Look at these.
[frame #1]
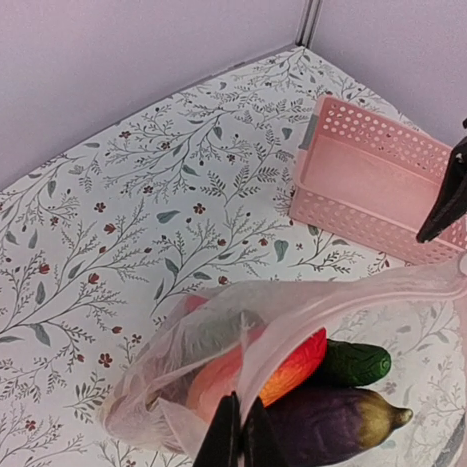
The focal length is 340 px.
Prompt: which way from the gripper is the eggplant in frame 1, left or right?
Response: right

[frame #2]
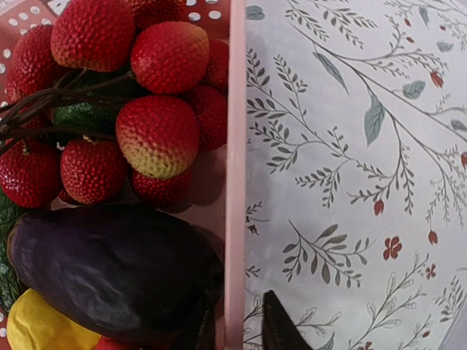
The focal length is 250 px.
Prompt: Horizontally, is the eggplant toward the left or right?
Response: left

